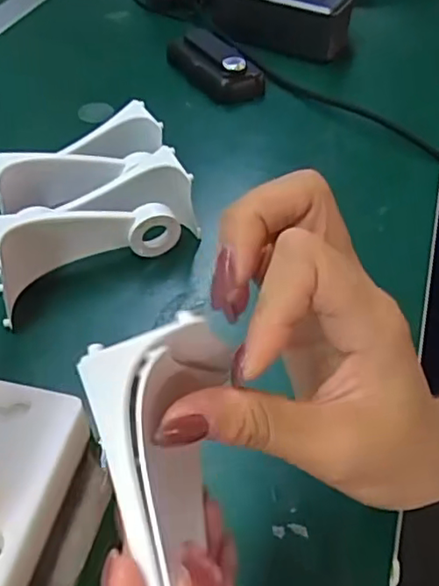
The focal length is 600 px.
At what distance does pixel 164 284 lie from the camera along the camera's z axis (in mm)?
383

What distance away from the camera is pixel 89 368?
0.17 metres

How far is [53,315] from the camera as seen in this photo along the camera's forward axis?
0.36m

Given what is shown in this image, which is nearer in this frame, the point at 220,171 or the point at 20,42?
the point at 220,171

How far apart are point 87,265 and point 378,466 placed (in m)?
0.24

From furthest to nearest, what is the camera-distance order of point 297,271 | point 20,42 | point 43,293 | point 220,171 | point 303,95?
1. point 20,42
2. point 303,95
3. point 220,171
4. point 43,293
5. point 297,271

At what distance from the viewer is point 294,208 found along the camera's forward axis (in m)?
0.19

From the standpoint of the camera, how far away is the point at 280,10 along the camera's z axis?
553 millimetres

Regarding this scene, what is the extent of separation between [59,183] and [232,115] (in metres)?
0.18

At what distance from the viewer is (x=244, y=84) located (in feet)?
1.70

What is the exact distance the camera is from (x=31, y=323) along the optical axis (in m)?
0.36

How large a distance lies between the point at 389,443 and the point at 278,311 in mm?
61

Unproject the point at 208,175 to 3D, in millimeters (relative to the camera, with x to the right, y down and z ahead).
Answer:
(-9, -92, 462)

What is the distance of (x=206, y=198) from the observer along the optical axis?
44.9 cm

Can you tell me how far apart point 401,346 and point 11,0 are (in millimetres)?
666

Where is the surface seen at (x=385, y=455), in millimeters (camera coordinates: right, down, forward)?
(54, 52, 200)

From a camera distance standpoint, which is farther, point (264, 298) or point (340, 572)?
point (340, 572)

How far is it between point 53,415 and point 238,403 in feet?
0.35

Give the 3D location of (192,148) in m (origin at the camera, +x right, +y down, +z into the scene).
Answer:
(-0.022, -0.117, 0.480)

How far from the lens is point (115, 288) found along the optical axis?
38.1 cm

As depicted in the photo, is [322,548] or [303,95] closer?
[322,548]

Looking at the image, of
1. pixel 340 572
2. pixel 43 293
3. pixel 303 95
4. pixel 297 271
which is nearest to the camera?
pixel 297 271

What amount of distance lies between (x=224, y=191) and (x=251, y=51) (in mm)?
197
